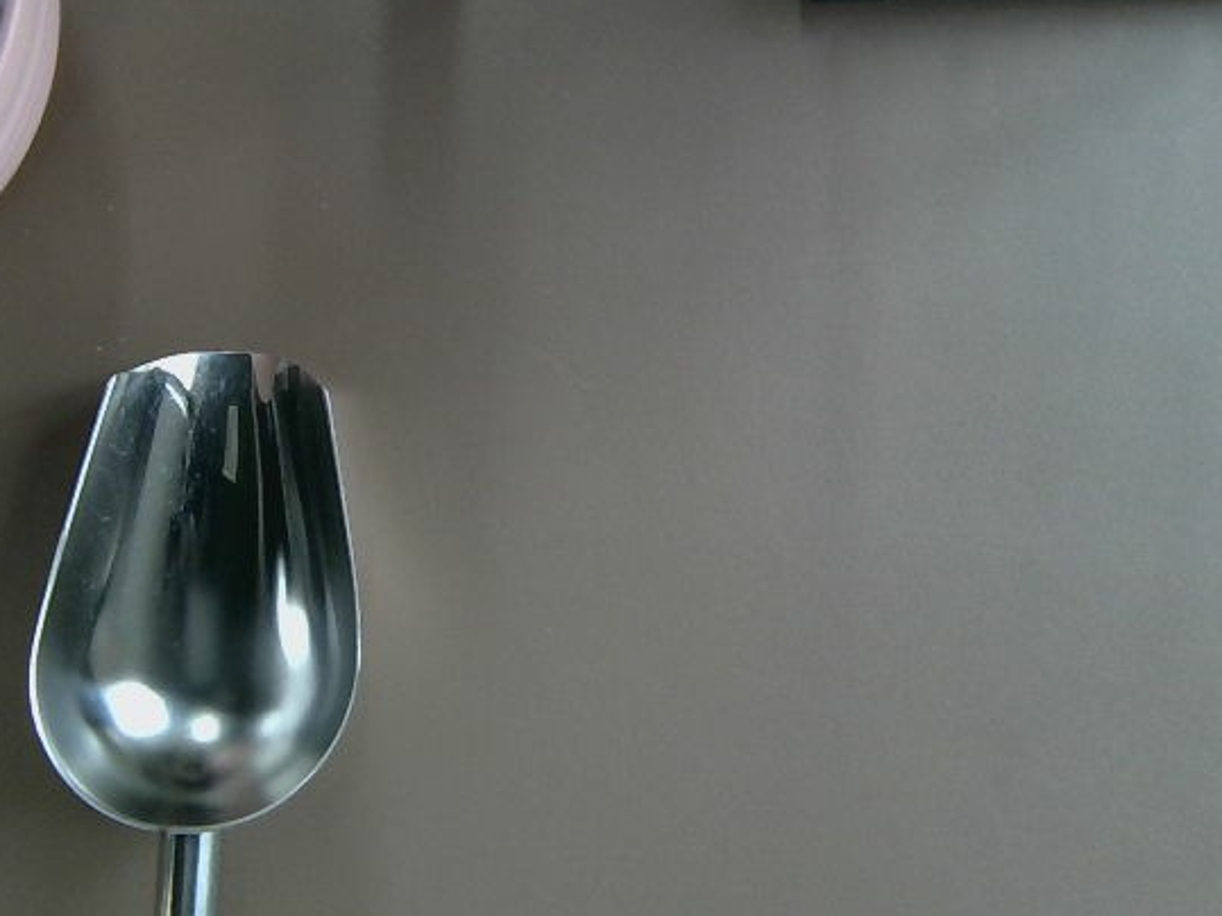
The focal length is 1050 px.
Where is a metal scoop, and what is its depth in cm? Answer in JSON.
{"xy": [196, 645], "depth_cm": 32.7}
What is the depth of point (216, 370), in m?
0.34
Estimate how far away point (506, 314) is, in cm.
35.5
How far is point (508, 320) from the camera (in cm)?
35.5
